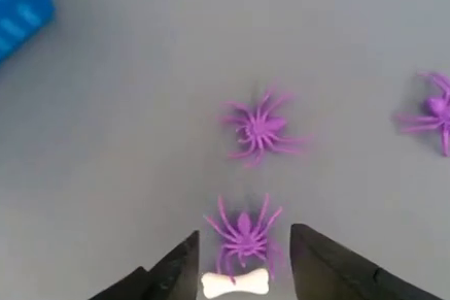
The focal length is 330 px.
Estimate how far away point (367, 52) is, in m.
0.127
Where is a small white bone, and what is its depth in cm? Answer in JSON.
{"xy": [251, 282], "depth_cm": 12.4}
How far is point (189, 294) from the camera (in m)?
0.088
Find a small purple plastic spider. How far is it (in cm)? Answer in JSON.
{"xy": [261, 124], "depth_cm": 12.5}
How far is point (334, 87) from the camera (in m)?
0.127
